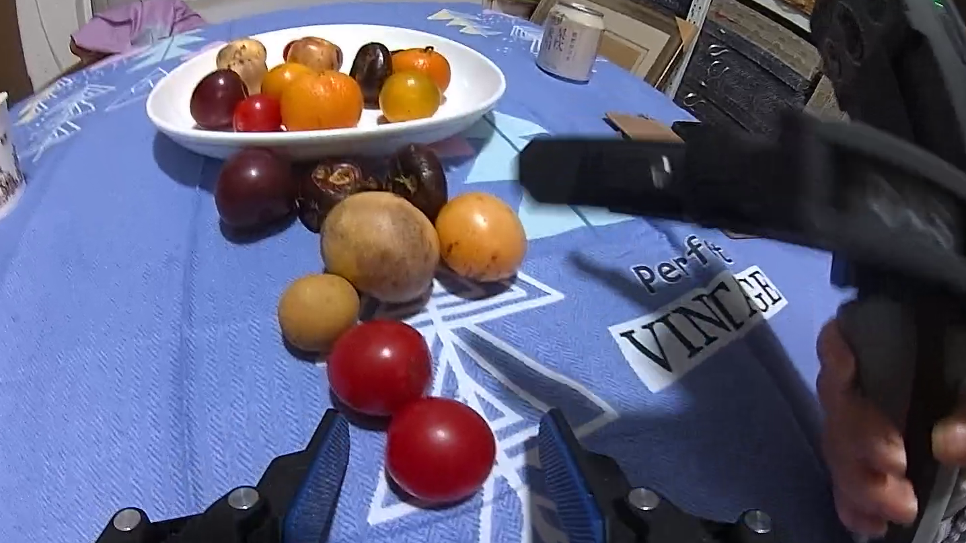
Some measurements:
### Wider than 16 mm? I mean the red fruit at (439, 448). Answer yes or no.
Yes

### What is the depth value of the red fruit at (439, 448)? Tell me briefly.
Relative to the camera, the red fruit at (439, 448) sits at a depth of 104 mm.

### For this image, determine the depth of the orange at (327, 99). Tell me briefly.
Measured from the camera, the orange at (327, 99) is 190 mm away.

